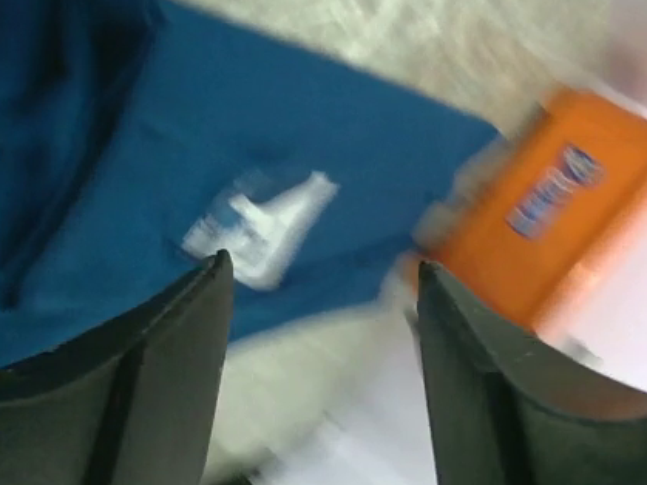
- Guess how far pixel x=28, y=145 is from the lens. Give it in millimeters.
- 223 millimeters.
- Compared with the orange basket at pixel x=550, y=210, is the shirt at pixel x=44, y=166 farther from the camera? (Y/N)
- N.
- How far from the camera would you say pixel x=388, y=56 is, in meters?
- 0.389 meters.
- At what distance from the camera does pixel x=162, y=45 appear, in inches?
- 9.4 inches.
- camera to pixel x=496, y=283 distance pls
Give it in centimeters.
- 70.0 centimeters.
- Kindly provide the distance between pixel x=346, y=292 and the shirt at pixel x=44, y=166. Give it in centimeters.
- 41.8 centimeters.
